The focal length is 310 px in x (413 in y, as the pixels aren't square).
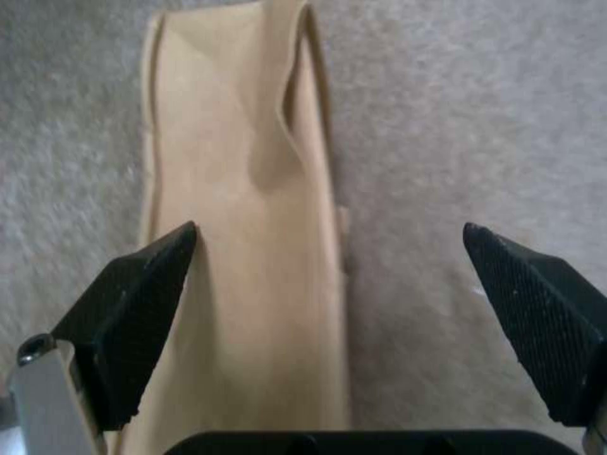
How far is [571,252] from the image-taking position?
154 millimetres

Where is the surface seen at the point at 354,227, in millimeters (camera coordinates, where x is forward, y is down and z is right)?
(139, 1, 23)

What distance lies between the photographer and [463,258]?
0.468 feet

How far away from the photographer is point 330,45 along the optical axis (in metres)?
0.160

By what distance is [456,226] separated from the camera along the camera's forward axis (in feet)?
0.476

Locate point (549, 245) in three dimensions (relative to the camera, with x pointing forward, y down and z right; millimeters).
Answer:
(152, 8, 124)

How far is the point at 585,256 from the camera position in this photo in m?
0.154

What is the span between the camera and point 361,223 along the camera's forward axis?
140mm

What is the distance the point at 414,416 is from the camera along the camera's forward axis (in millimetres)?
128

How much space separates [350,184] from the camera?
143 millimetres

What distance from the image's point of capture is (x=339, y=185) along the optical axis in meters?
0.142
